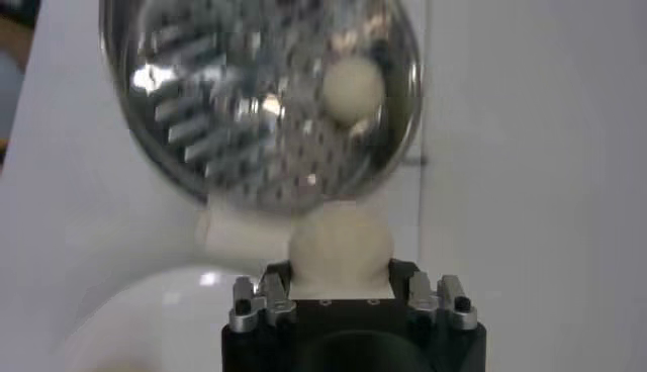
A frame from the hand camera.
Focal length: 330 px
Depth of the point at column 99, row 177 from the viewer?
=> approx. 0.42 m
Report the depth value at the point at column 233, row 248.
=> approx. 0.28 m
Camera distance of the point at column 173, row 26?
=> approx. 0.33 m
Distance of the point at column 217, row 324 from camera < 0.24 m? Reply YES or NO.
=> NO
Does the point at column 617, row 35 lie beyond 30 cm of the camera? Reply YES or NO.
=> YES
